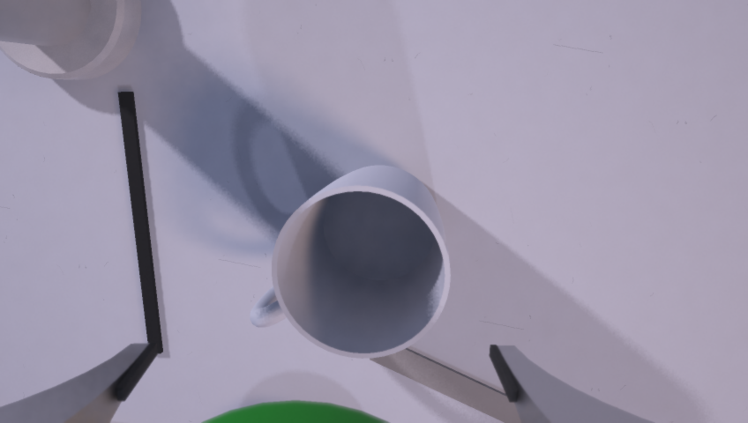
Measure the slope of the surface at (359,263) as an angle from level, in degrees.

0

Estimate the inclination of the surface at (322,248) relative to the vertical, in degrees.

4

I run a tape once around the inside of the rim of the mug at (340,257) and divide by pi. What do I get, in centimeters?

7.6

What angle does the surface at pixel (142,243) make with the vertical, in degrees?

90

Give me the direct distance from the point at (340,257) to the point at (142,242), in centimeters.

13.2

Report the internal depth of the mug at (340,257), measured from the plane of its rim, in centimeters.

9.9

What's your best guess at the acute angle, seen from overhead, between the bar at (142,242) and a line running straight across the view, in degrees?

88

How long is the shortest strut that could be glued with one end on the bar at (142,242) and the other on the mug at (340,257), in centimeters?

9.7

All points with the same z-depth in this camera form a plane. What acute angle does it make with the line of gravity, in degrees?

77

